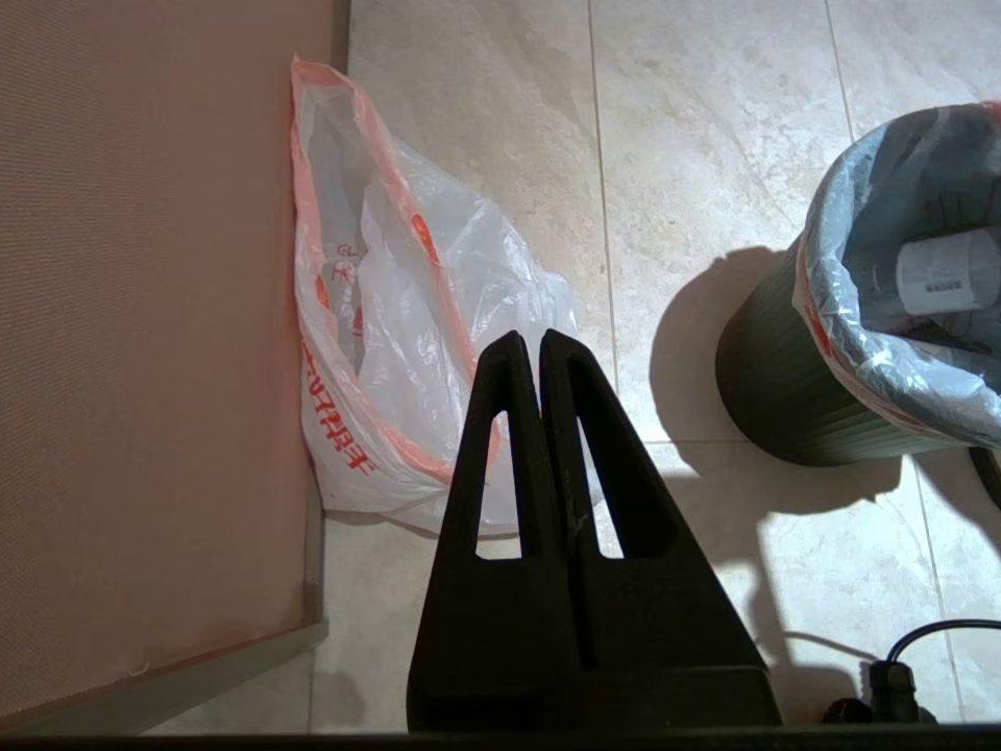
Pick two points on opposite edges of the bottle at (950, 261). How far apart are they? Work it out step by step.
Actual size ≈ 6.0 cm
Endpoints: (948, 234), (956, 311)
Size in the image = √((956 − 948)² + (311 − 234)²) = 77 px
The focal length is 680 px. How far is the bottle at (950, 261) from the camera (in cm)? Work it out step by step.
Distance from the camera = focal length × actual size ÷ size in the image = 680 × 6.0 ÷ 77 = 53.0 cm
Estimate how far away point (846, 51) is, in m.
0.896
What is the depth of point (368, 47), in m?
0.870
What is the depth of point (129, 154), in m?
0.282
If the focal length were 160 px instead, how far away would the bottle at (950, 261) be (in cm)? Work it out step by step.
Distance from the camera = focal length × actual size ÷ size in the image = 160 × 6.0 ÷ 77 = 12.5 cm
